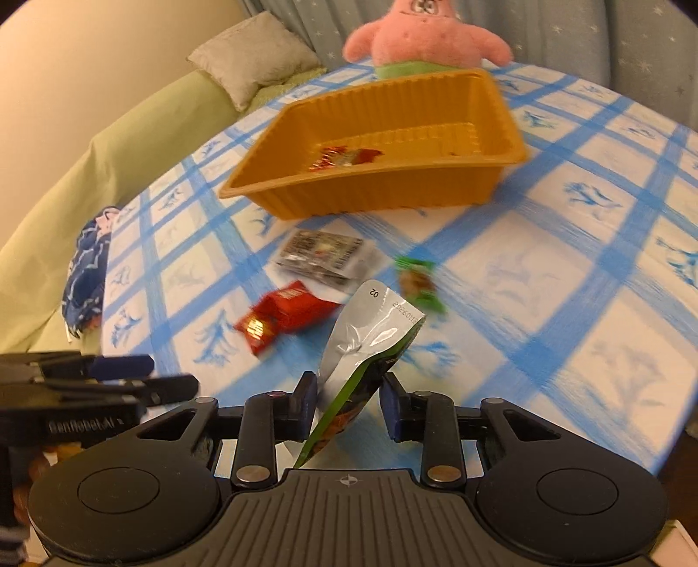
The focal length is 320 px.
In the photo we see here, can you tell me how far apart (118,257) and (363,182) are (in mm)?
431

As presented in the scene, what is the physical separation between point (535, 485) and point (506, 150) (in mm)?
246

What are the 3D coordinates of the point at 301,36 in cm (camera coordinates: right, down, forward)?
(-20.6, -115.8, 106.4)

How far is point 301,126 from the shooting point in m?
0.40

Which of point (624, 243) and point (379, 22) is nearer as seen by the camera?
point (624, 243)

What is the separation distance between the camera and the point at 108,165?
1.01m

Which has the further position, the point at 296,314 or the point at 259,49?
the point at 259,49

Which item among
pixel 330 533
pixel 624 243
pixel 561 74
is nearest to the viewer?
pixel 330 533

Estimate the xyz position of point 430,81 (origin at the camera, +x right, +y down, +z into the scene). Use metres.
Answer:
(0.098, -0.265, 0.318)

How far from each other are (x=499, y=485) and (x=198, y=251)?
0.38 metres

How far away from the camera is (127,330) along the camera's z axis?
317 millimetres

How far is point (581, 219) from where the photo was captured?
0.723 feet

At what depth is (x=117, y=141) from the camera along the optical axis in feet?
3.25

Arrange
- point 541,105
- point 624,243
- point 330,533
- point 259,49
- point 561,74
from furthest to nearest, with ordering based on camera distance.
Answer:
point 259,49 > point 561,74 > point 541,105 > point 624,243 > point 330,533

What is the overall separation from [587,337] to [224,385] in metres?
0.26

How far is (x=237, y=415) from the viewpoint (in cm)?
8.9

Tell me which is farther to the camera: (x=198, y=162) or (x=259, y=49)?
(x=259, y=49)

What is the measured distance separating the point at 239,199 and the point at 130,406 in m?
0.32

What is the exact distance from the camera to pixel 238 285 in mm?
296

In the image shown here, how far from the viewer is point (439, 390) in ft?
0.61

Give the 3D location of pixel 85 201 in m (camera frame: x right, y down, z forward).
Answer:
(-1.149, -0.440, 1.029)

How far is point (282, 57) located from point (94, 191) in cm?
98.5

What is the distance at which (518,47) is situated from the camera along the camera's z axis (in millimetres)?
521
